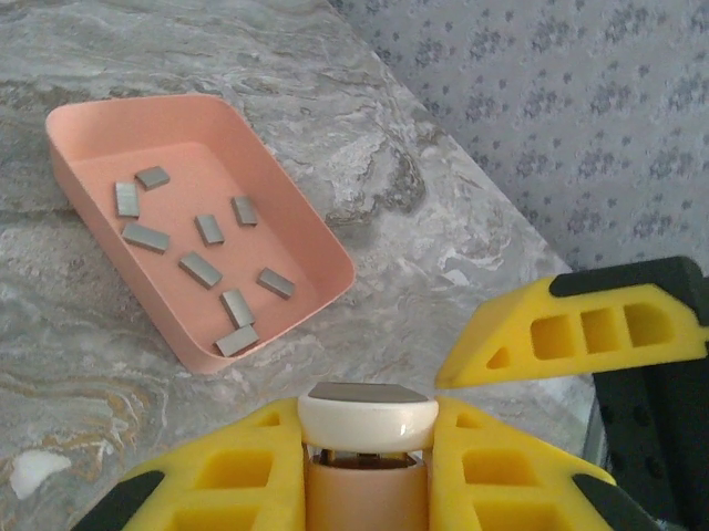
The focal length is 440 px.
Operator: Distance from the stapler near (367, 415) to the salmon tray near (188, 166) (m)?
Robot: 0.306 meters.
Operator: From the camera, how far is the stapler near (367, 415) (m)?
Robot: 0.072 meters.
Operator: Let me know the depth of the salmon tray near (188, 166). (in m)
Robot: 0.329 meters.
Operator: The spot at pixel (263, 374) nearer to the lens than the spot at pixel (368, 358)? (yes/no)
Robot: Yes.
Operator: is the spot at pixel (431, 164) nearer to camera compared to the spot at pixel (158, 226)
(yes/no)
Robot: No.
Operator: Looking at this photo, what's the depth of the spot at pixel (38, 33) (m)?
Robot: 0.319 meters.
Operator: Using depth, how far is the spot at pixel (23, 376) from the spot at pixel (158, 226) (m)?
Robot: 0.118 meters.
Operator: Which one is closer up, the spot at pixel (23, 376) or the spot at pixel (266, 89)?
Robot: The spot at pixel (23, 376).
